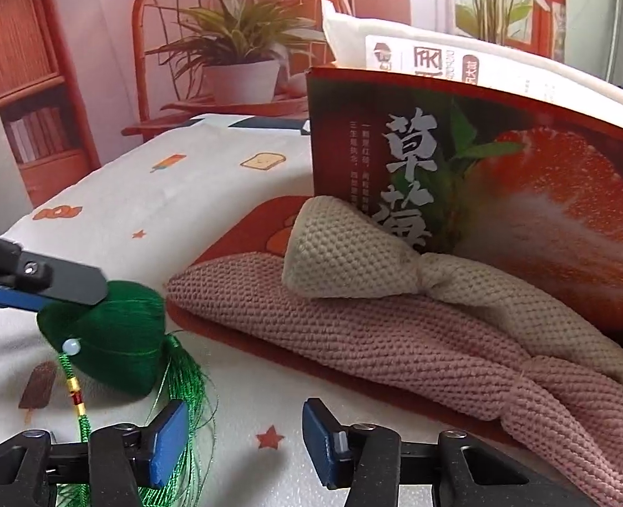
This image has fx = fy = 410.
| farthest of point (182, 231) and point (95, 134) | point (95, 134) |
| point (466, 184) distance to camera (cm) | 21.4 |
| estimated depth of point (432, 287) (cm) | 21.1 |
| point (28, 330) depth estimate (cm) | 24.4 |
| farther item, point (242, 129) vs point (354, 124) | point (242, 129) |
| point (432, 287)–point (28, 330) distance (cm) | 27.1 |
